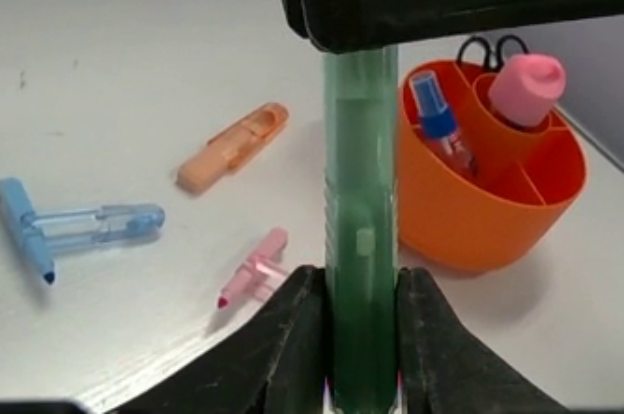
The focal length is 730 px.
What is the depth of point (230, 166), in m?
0.516
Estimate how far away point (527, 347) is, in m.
0.522
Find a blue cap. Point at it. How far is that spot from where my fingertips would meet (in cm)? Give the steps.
Where the fingertips would meet: at (363, 282), depth ≈ 14.9 cm
Blue cap: at (438, 122), depth ≈ 46.2 cm
Forward = object depth − fingertip depth = 46.2 − 14.9 = 31.3 cm
Right of the fingertips ≈ 3.5 cm
Down from the fingertips ≈ -6.7 cm
Total distance = √(forward² + right² + down²) = √(31.3² + 3.5² + (-6.7)²) = 32.2 cm
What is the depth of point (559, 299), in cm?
56.8
